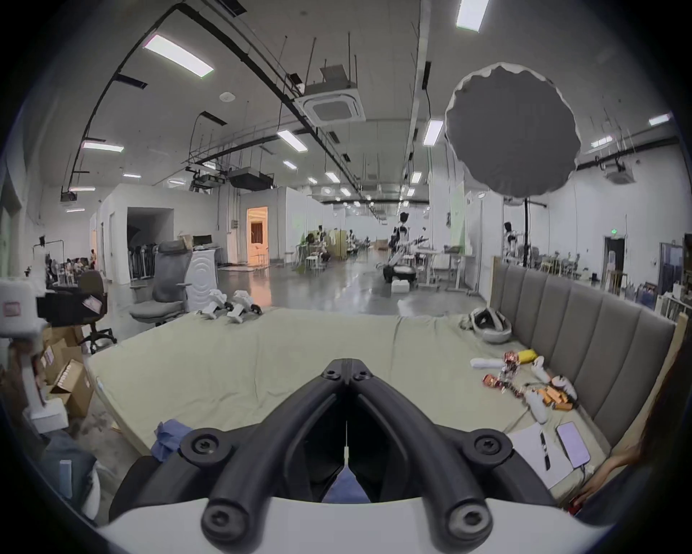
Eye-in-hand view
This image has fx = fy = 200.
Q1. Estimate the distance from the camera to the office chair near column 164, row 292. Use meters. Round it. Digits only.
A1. 1.6

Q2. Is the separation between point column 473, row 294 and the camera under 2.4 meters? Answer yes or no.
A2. No

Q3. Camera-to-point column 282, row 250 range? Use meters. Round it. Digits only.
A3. 7.4

